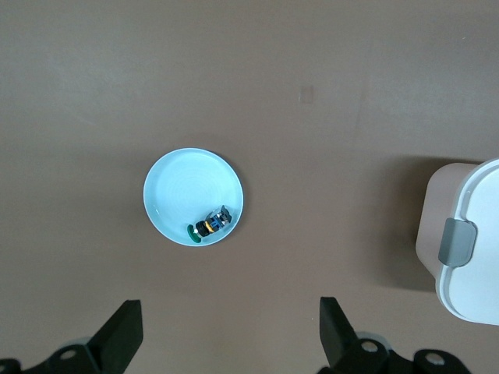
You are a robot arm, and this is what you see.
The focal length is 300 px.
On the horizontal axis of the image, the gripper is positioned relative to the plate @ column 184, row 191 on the right.
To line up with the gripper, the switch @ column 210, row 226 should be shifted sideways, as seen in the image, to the right.
